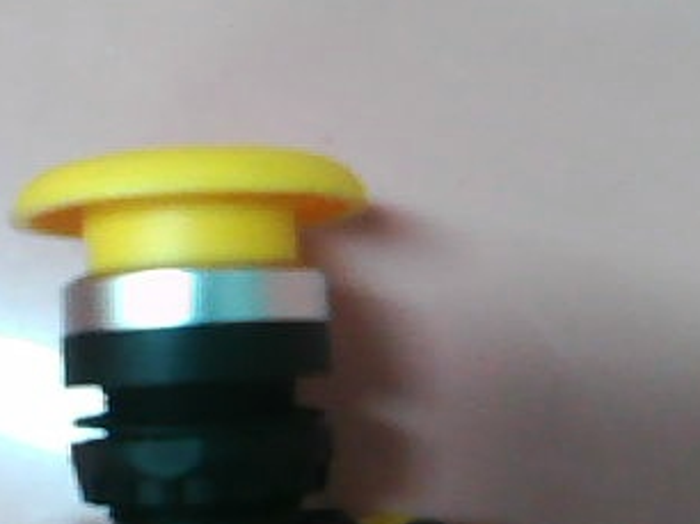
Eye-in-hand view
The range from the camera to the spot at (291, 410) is 11.0 centimeters.
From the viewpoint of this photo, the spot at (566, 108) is 14.8 centimeters away.
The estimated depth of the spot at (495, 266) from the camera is 14.5 centimeters.
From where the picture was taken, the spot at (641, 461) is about 14.2 centimeters away.
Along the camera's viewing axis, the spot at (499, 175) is 14.6 centimeters out.
